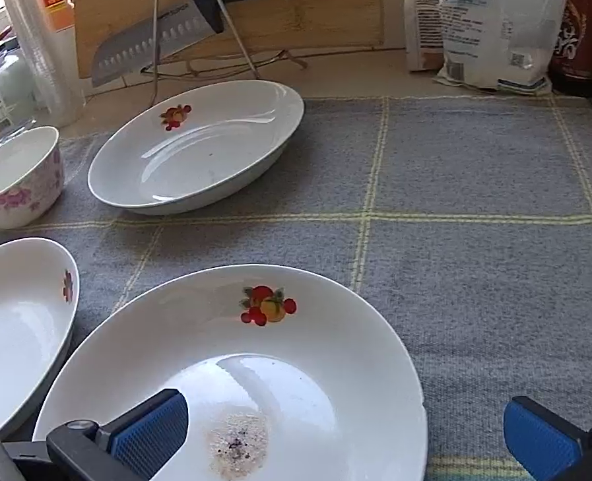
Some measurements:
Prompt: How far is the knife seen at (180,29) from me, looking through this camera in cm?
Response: 45.0 cm

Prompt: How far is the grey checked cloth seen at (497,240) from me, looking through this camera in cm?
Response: 26.9 cm

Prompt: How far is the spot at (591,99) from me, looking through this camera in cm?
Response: 36.7 cm

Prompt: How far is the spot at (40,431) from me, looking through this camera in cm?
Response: 20.3 cm

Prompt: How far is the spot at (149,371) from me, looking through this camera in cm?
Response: 24.2 cm

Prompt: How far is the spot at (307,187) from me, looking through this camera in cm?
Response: 34.6 cm

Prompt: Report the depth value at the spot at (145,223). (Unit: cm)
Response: 36.1 cm

